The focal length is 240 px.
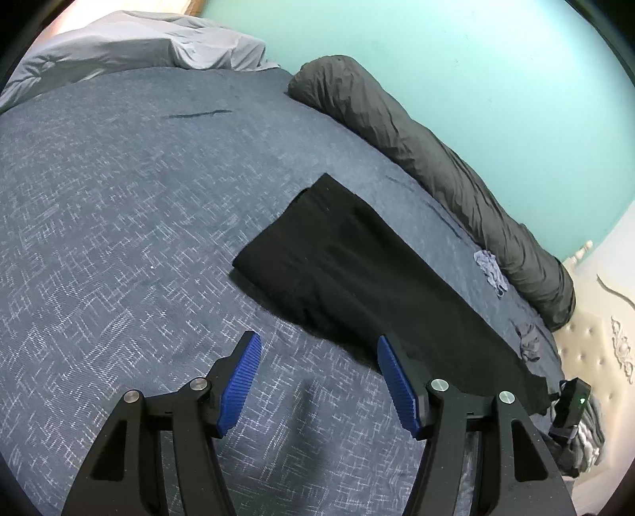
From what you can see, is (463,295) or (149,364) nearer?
(149,364)

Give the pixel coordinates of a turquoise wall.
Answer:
(457, 60)

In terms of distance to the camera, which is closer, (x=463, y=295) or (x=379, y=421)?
(x=379, y=421)

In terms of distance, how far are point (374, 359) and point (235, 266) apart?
163 millimetres

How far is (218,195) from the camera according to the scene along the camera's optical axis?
0.25m

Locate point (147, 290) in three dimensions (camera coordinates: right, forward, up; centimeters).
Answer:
(-12.8, 14.9, -1.5)

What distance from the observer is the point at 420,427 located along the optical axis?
61 mm

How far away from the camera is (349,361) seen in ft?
0.72

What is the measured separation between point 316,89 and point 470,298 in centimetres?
79.2

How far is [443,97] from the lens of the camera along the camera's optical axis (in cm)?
79.0

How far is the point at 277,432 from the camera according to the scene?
0.15 metres

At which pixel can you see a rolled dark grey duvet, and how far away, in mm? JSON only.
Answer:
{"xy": [437, 159], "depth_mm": 749}

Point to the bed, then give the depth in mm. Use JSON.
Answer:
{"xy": [119, 238], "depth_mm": 153}

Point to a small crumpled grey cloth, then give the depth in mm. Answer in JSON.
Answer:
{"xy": [492, 270], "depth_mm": 716}

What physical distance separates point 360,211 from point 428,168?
2.114ft

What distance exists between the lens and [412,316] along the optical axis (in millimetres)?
276

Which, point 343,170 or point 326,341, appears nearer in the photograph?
point 326,341

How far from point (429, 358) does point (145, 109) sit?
22.46 inches

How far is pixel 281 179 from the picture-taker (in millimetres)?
344

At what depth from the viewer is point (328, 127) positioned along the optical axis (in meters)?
0.66

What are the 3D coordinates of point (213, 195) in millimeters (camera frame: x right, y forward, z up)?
(-116, 245, 83)
